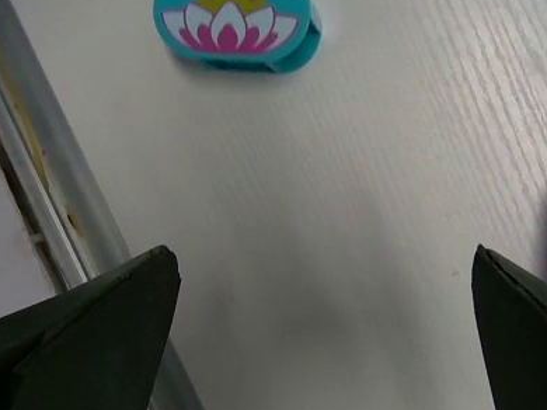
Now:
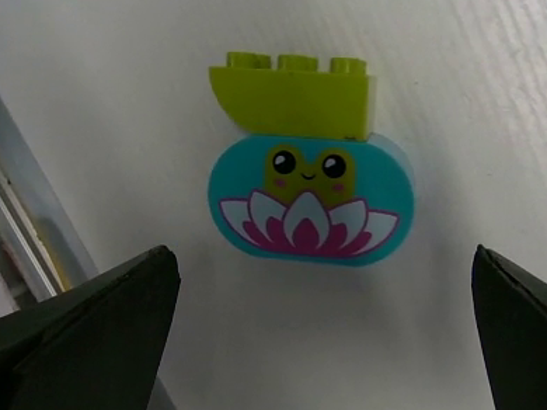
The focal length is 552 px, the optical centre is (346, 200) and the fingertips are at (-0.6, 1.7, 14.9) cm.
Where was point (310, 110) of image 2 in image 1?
out of view
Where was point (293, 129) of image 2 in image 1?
out of view
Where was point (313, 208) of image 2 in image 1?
[233, 15]
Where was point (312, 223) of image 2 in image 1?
[232, 27]
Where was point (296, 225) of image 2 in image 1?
[220, 29]
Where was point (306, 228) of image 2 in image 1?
[228, 31]
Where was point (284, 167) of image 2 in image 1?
out of view
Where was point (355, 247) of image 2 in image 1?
[265, 45]
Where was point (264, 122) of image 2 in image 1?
out of view
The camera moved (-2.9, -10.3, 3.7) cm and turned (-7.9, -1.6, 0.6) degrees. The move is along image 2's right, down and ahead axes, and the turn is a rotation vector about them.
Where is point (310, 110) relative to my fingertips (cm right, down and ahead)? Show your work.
In image 1: out of view, so can't triangulate
Depth ≈ 16.0 cm
Right of the camera = (x - centre x) · depth / focal length = (310 - 346) · 16.0 / 552 = -1.0 cm
Down from the camera = (y - centre y) · depth / focal length = (110 - 200) · 16.0 / 552 = -2.6 cm
From the fingertips = (right, down, depth) - fingertips = (-1.0, -2.6, 16.0) - (-0.6, 1.7, 14.9) = (-0.4, -4.3, 1.1) cm
Would the fingertips close on that exact spot? no
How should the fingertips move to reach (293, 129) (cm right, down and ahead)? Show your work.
In image 1: out of view, so can't triangulate
Depth ≈ 16.2 cm
Right of the camera = (x - centre x) · depth / focal length = (293 - 346) · 16.2 / 552 = -1.6 cm
Down from the camera = (y - centre y) · depth / focal length = (129 - 200) · 16.2 / 552 = -2.1 cm
From the fingertips = (right, down, depth) - fingertips = (-1.6, -2.1, 16.2) - (-0.6, 1.7, 14.9) = (-1.0, -3.8, 1.3) cm
Would the fingertips close on that exact spot? no
